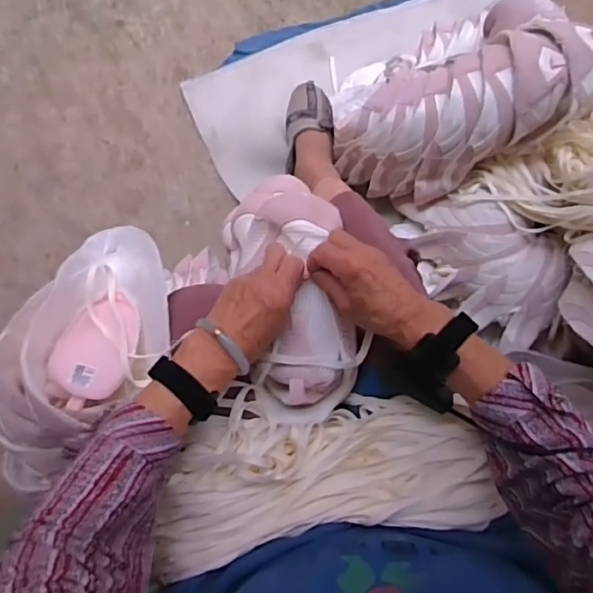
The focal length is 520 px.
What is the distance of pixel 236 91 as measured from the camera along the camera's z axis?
103.1cm

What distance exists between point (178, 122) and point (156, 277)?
0.557 meters

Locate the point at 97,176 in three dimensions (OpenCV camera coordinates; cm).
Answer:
(-39.2, -23.6, 101.2)

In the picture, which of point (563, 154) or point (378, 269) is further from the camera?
point (563, 154)

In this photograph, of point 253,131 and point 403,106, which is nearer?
point 403,106

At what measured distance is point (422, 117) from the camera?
0.780m

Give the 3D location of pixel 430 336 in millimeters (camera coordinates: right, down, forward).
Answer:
(116, 35, 449)

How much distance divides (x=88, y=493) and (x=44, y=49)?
1016mm

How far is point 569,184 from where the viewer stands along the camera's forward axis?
0.770m

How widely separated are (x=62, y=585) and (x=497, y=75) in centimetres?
76.8

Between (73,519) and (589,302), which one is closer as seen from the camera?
(73,519)

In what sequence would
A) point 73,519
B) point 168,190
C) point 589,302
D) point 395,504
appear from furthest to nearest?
1. point 168,190
2. point 589,302
3. point 395,504
4. point 73,519

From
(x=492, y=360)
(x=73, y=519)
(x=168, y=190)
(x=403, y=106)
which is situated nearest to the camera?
(x=73, y=519)

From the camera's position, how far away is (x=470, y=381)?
0.431m

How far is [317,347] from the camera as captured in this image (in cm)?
51.6

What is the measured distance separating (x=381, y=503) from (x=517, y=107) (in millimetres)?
580

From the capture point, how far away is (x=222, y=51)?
3.473ft

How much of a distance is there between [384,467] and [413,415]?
58 mm

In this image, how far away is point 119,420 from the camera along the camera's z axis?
1.364 ft

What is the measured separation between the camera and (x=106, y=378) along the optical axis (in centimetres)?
56.0

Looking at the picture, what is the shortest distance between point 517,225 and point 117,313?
0.618 meters

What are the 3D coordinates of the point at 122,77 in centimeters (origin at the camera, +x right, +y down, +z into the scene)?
(-35.5, -44.6, 104.7)

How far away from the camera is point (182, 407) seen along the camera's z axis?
437 millimetres
